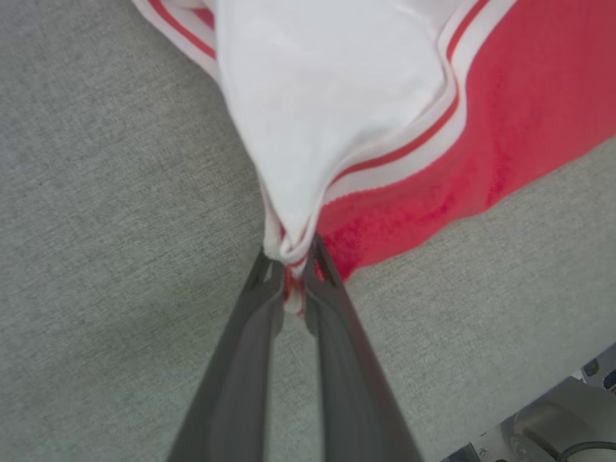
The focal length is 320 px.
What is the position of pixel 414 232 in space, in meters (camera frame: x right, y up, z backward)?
(0.043, 0.000, -0.130)

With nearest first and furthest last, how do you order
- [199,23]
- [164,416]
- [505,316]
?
[199,23], [164,416], [505,316]

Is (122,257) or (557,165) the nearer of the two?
(122,257)

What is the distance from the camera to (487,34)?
0.12 meters

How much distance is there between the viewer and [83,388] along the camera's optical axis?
0.376ft

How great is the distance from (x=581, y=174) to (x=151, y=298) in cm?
19.1

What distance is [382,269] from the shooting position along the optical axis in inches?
5.22

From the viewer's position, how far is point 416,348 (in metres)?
0.14

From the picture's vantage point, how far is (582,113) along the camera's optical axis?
0.14 meters

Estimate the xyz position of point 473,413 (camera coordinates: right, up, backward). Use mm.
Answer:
(82, -91, -162)

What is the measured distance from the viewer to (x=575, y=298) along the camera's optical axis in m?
0.16

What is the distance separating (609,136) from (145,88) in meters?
0.20

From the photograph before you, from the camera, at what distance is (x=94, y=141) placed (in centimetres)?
10.2

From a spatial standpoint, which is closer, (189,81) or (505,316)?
(189,81)

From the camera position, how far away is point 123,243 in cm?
10.9

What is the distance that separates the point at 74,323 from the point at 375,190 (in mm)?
126

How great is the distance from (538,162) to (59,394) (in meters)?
0.22

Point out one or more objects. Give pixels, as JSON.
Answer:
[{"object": "garment", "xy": [398, 128]}]
